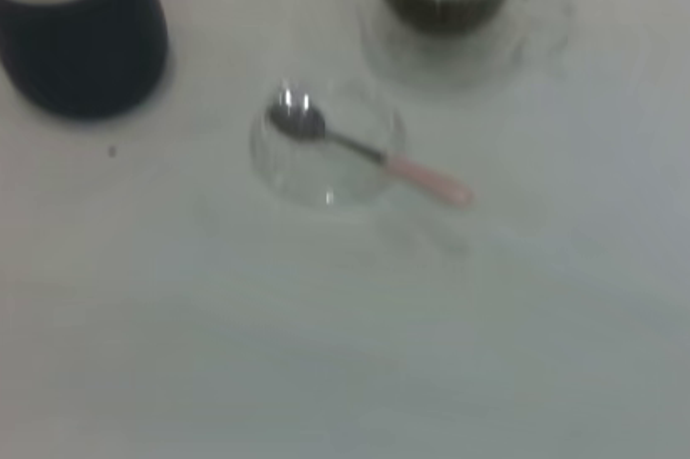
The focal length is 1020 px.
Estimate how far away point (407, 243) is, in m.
0.535
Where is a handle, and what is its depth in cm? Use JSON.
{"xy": [437, 185], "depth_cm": 55.2}
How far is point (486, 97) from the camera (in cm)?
57.9
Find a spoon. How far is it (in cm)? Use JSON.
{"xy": [293, 114], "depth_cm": 56.8}
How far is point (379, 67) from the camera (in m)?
0.585
